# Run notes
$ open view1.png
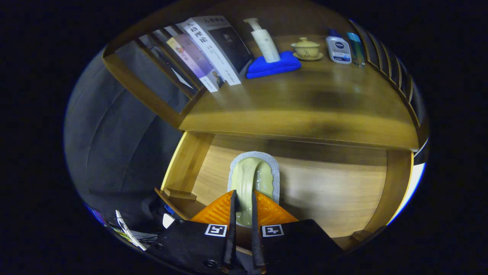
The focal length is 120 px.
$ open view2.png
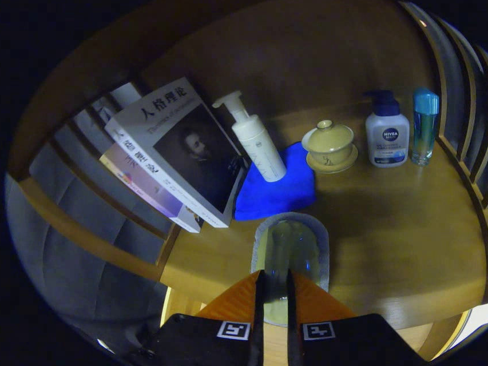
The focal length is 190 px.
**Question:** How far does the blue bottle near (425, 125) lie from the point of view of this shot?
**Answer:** 14.4 centimetres

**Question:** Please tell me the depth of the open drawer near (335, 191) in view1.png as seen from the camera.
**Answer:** 18.4 centimetres

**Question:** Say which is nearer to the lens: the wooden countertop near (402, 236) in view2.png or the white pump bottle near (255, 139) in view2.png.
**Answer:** the wooden countertop

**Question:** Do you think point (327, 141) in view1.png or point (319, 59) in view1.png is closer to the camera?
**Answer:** point (327, 141) in view1.png

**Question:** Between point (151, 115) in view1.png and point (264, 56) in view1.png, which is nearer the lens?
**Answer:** point (264, 56) in view1.png

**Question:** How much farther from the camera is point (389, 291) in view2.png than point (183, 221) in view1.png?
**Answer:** 5.8 centimetres

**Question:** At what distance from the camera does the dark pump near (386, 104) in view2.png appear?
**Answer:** 16.0 centimetres

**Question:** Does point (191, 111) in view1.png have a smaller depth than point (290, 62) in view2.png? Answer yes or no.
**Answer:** no

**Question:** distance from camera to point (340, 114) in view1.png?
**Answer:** 13.8 centimetres

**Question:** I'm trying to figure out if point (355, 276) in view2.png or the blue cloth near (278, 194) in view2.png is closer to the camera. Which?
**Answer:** point (355, 276) in view2.png

